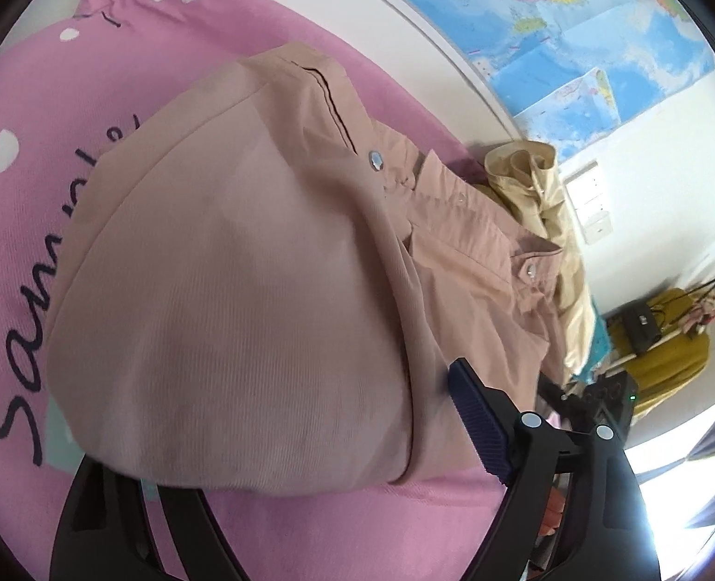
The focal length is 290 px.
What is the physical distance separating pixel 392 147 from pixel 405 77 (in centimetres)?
15.7

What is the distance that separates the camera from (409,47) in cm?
23.2

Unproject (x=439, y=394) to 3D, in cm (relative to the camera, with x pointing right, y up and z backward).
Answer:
(3.3, -4.1, -10.5)

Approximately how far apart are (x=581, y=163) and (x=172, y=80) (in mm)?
574

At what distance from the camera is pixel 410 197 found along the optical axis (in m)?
0.205

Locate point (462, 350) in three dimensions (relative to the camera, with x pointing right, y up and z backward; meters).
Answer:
(0.055, -0.032, -0.140)

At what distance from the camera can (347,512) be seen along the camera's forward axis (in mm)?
109

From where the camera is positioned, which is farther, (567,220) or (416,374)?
(567,220)

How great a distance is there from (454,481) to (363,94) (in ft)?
1.254

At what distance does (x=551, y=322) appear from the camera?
0.291 m

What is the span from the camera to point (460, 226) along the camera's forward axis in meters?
0.213

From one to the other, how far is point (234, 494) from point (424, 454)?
0.261 feet

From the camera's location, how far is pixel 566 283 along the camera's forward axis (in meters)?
0.329

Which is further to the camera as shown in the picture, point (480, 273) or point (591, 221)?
point (591, 221)

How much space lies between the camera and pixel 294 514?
0.095 meters

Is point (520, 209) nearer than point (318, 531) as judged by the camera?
No

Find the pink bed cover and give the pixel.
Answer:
(307,535)

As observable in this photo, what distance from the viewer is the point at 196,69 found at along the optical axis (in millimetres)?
158
